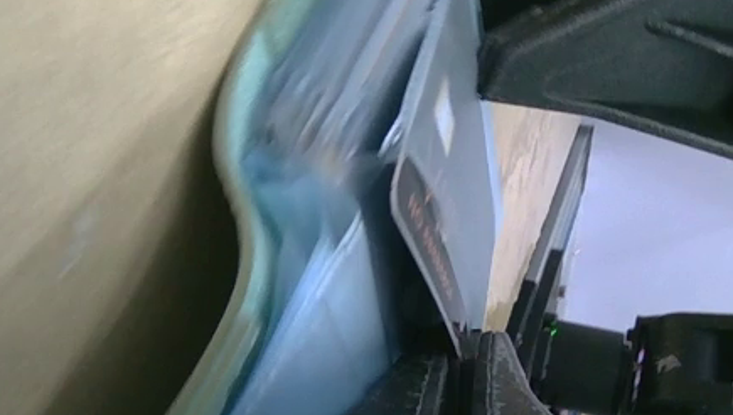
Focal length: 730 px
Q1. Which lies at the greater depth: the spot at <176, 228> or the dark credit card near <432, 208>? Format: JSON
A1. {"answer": "dark credit card near <432, 208>"}

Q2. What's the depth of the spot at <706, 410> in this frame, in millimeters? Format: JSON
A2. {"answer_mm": 425}

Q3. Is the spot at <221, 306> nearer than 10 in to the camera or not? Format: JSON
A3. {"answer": true}

